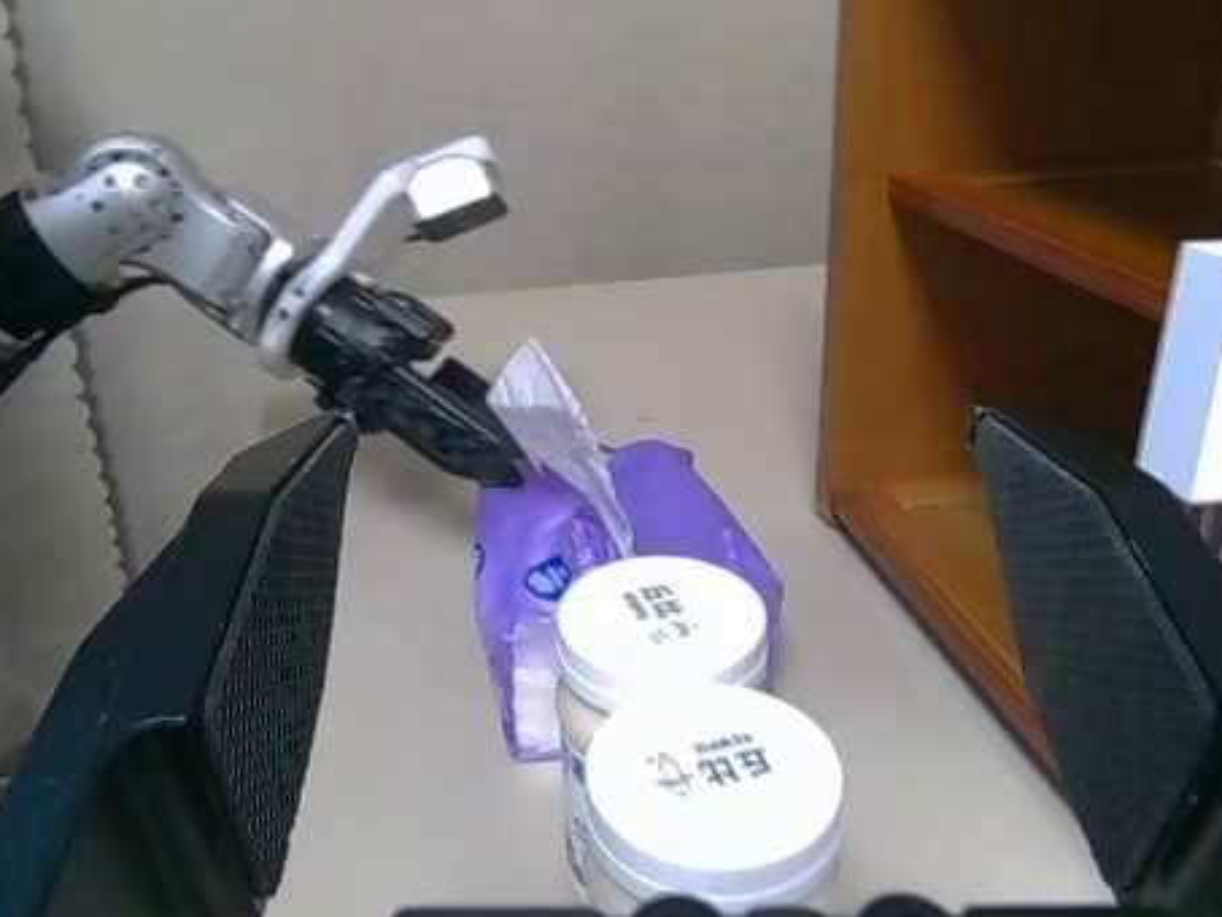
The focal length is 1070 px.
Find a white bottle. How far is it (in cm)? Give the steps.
Pixel: (716, 783)
Edges: (589, 801), (842, 801)
Size in the image = 842 - 589 = 253 px
Physical size: about 5.0 cm
Depth = focal length * physical size / size in the image = 1070 * 5.0 / 253 = 21.1 cm
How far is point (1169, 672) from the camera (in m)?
0.072
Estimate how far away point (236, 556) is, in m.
0.080
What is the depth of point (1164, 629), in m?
0.074
